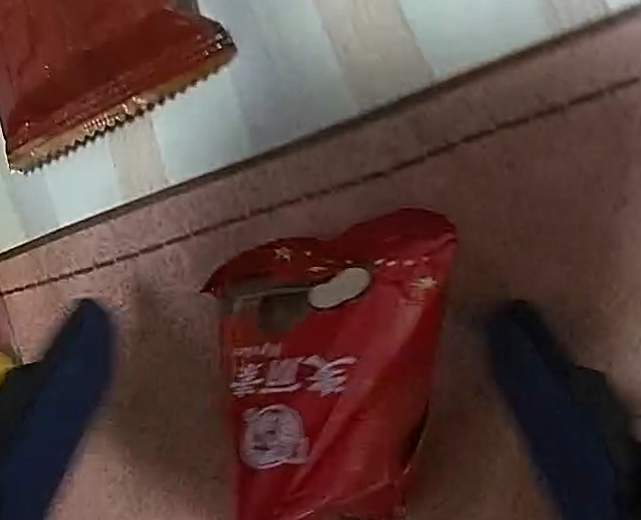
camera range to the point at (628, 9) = 9 centimetres
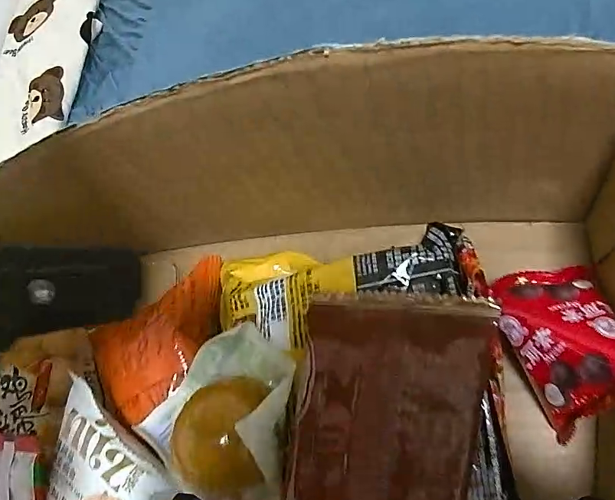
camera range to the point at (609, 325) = 13 centimetres
